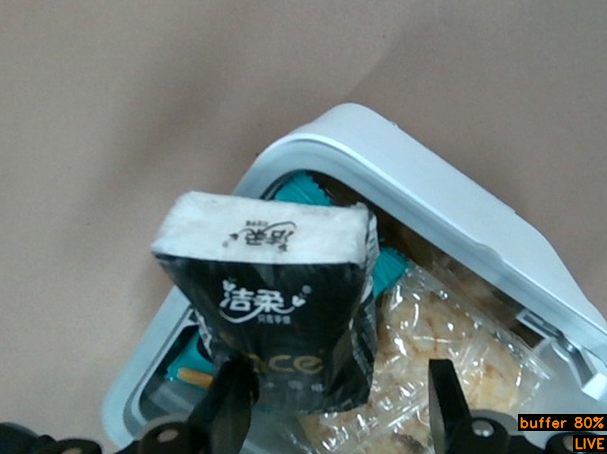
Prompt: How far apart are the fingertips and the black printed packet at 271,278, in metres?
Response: Looks like 0.065 m.

